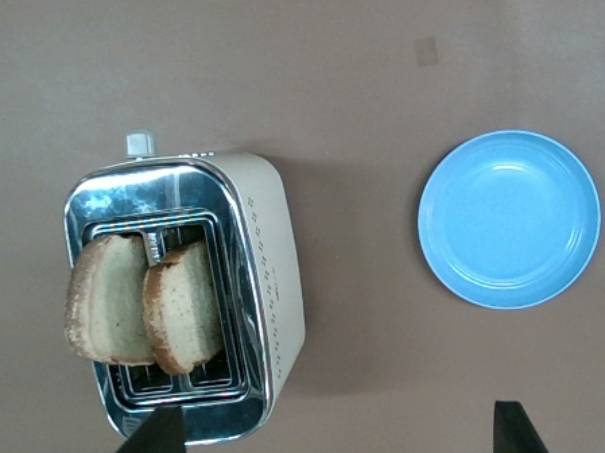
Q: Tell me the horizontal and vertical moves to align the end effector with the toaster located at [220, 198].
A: left 0.115 m / up 0.055 m
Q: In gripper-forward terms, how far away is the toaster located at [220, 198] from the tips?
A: 0.260 m
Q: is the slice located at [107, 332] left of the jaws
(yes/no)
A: yes
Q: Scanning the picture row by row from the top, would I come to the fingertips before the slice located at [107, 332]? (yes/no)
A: no
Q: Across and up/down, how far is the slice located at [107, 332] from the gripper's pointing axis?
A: left 0.196 m / down 0.046 m
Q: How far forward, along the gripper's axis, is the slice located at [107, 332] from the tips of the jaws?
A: 0.229 m
